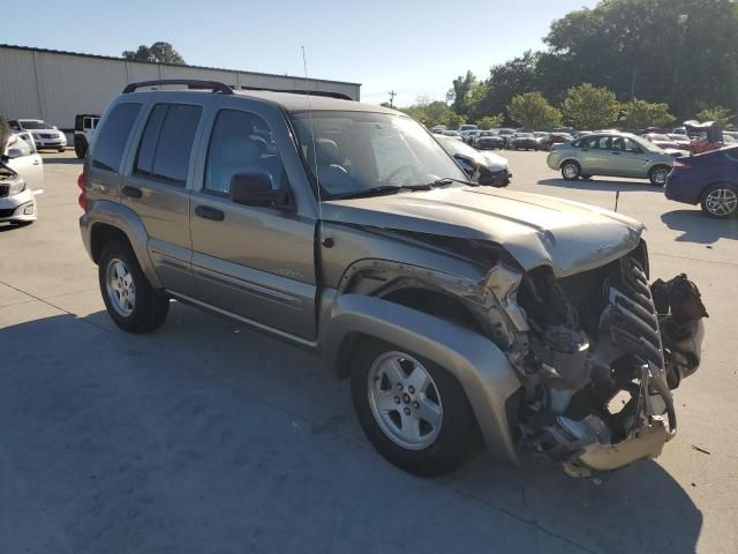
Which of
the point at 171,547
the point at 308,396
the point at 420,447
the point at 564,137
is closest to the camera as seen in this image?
the point at 171,547

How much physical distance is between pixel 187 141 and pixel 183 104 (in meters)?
0.32

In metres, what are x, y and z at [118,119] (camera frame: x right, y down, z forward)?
(-2.08, -1.30, 4.96)

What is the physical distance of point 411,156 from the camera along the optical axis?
4.22 meters

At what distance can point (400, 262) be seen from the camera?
3025 mm

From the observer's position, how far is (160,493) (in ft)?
9.87

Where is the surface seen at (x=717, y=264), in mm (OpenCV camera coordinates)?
(4598, -160, 7902)

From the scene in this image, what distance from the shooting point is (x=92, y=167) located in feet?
16.8

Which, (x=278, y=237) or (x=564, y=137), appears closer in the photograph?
(x=278, y=237)

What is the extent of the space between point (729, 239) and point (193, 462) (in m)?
9.43

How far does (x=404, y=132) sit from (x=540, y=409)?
2370mm

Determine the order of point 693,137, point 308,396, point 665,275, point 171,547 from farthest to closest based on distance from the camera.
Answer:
point 693,137
point 665,275
point 308,396
point 171,547

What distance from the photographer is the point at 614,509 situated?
9.68 feet

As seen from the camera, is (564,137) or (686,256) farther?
(564,137)

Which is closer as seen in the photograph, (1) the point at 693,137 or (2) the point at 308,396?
(2) the point at 308,396

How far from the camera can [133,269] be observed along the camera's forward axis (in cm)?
493

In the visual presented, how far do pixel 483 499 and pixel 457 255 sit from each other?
48.7 inches

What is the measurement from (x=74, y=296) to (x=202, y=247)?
281cm

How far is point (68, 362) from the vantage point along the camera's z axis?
4.54 metres

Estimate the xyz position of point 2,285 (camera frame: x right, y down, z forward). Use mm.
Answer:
(-4043, 96, 6621)

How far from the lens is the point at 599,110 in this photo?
65.6 m

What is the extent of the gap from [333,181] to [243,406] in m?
1.58

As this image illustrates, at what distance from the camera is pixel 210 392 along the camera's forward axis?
4117 millimetres
